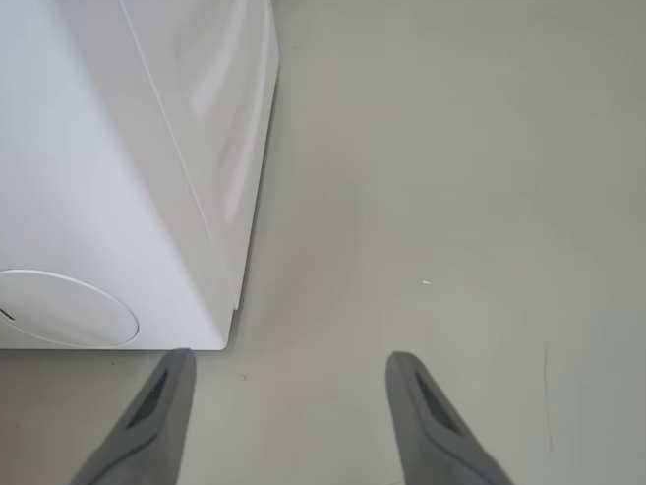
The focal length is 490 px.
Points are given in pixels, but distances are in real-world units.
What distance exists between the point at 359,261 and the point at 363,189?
89 millimetres

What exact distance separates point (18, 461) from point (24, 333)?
98mm

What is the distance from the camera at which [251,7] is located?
17.54 inches

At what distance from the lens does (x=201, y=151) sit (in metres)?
0.292

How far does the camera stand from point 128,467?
71 millimetres

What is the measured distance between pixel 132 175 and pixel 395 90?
1.429ft

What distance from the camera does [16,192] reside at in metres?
0.224

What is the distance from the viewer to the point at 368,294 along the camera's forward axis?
0.408 m

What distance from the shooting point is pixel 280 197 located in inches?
19.25

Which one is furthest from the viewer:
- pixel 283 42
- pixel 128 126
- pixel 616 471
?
pixel 283 42

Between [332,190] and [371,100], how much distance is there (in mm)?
149

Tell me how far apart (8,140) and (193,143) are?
4.02 inches

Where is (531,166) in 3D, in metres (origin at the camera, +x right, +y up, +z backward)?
(0.195, 0.071, -0.489)

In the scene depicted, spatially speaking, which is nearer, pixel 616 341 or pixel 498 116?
pixel 616 341

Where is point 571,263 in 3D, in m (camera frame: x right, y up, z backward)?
(0.199, -0.017, -0.415)

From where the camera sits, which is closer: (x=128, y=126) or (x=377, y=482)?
(x=128, y=126)

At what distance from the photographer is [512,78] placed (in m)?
0.584

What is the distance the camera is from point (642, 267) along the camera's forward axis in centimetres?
40.7

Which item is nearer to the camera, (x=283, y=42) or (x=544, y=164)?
(x=544, y=164)

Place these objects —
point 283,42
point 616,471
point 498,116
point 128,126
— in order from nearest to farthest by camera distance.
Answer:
point 128,126
point 616,471
point 498,116
point 283,42

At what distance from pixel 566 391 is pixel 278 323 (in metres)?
0.214

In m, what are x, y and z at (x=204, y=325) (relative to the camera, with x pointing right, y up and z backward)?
(-0.081, -0.056, -0.321)

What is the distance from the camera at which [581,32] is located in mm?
629
